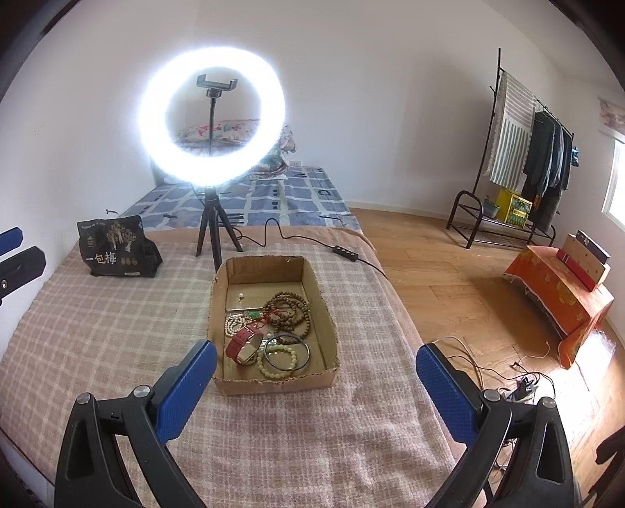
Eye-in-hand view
does the tray at x=270, y=381 sit closer to the lens than the brown beads at x=289, y=309 does
Answer:
yes
Please tell me the depth of the black bag at x=113, y=248 as seen from the camera. Round it. Don't use digits.
Answer:
forty-three centimetres
What is the distance between the camera and the surface at x=324, y=386? Round it. Don't use digits.
Answer:
thirty-one centimetres
Estimate the distance that separates the brown beads at x=289, y=309 and the surface at x=503, y=274. Round it. Don't use digits.
Answer:
one hundred sixty-two centimetres
What's the distance to the surface at x=220, y=338 from the camera position? Round it. Don't use digits.
Answer:
thirty-five centimetres
Camera-to-surface at x=160, y=366 range? Round it. Don't use digits.
Answer:
thirty-one centimetres
